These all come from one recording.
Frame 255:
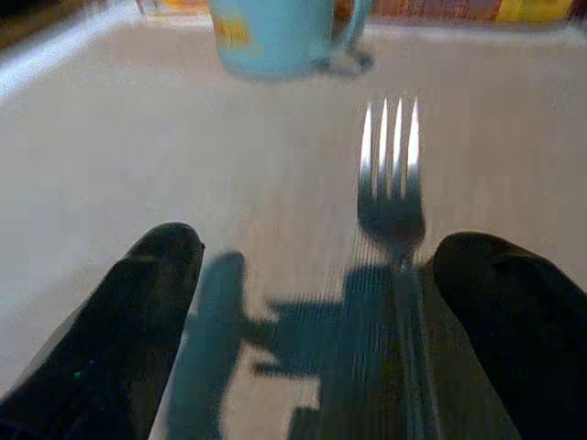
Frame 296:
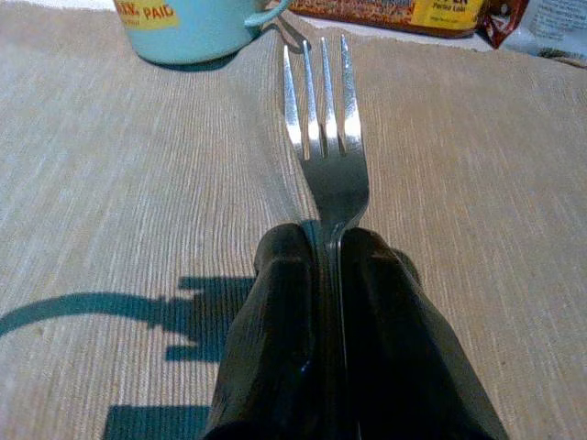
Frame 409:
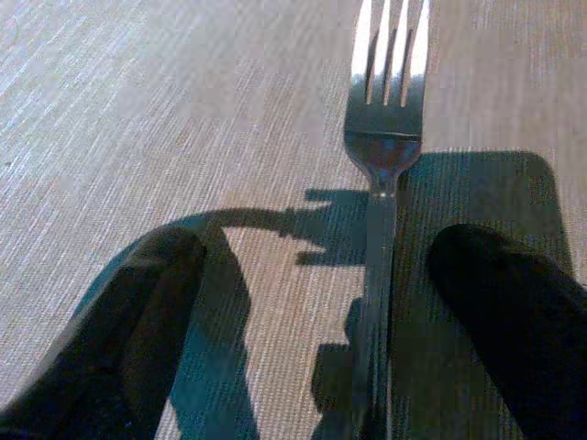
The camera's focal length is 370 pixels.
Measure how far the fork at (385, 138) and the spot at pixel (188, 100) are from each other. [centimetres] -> 6.8
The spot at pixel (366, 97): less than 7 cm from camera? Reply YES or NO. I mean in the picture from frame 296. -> NO
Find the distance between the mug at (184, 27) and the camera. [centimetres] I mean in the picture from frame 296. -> 17.1
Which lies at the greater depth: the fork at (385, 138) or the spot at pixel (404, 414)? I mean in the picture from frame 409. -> fork at (385, 138)
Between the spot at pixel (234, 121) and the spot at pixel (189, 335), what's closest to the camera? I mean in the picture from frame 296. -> spot at pixel (189, 335)
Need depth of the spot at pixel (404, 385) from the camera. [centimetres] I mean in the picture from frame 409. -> 8.7
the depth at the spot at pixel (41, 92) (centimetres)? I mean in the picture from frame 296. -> 16.4
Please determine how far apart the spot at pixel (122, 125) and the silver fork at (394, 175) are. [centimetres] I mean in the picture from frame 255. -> 14.5
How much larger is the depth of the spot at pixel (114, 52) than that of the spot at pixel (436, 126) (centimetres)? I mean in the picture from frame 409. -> 2.3
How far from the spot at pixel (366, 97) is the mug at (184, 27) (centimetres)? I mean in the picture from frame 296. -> 9.2
